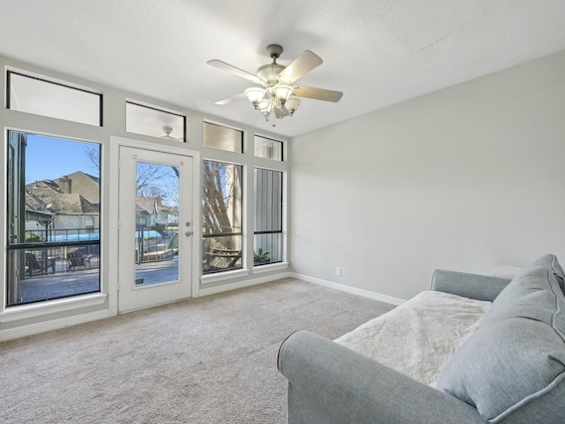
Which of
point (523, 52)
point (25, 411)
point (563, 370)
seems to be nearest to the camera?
point (563, 370)

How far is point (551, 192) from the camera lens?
257 cm

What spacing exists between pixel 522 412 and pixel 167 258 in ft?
12.3

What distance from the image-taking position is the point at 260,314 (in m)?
3.32

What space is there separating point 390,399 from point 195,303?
3.30 metres

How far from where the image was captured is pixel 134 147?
11.3 ft

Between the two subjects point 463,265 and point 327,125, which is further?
point 327,125

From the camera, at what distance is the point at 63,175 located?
303 centimetres

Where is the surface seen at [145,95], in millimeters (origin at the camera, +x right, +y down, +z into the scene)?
(-1700, -1442, 3462)

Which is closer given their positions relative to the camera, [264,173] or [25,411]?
[25,411]

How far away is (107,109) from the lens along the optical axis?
10.6 feet

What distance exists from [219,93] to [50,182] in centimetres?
207

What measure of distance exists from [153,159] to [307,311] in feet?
9.00

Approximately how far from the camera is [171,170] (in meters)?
3.77

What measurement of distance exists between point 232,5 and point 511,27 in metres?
2.16

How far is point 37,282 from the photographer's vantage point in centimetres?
292

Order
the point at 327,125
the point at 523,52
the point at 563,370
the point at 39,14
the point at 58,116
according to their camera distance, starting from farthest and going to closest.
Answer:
the point at 327,125
the point at 58,116
the point at 523,52
the point at 39,14
the point at 563,370

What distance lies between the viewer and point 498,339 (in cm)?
78

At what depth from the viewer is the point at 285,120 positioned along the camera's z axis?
429 centimetres

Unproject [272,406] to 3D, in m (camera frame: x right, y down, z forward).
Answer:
(-0.06, 1.23, 1.77)

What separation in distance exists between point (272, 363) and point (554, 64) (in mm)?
3666

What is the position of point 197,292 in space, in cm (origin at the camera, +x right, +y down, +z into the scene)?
(-122, 114, 397)

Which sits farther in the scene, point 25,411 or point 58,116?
point 58,116
